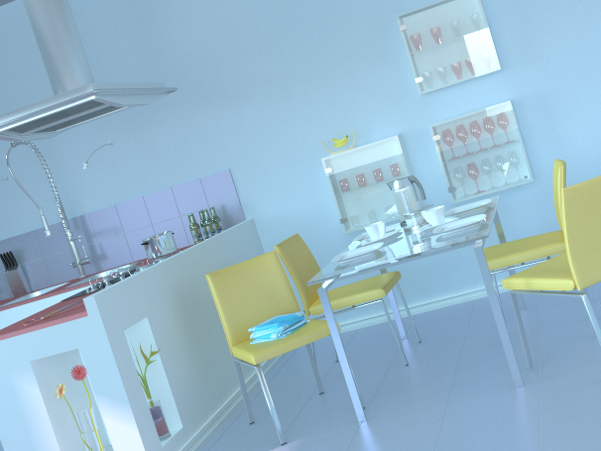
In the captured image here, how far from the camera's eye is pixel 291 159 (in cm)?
513

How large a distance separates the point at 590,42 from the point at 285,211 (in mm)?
1948

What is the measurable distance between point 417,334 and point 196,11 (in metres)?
2.28

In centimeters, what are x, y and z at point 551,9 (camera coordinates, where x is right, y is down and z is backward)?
(134, -115, -463)

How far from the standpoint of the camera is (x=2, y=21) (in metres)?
5.47

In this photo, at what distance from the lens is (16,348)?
138 inches

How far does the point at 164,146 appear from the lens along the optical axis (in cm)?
532

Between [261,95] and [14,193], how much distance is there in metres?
1.76

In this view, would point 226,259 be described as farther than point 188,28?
No

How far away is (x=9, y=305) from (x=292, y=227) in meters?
1.67

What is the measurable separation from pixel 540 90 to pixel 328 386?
1.97 m

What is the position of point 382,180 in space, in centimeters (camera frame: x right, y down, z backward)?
(45, -25, -485)

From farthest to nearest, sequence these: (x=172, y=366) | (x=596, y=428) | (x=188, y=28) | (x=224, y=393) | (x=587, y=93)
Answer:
(x=188, y=28) → (x=587, y=93) → (x=224, y=393) → (x=172, y=366) → (x=596, y=428)

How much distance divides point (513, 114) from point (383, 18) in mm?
910

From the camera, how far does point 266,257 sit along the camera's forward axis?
3.98 m

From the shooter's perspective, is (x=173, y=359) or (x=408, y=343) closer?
(x=173, y=359)

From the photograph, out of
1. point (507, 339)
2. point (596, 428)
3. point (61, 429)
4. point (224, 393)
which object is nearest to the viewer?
point (596, 428)

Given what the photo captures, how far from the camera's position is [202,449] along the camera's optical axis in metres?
3.80

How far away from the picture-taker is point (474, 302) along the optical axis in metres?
4.89

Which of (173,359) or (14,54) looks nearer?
(173,359)

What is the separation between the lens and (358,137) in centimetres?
501

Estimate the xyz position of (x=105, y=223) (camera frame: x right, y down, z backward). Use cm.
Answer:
(-121, -1, -549)

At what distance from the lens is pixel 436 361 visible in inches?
157
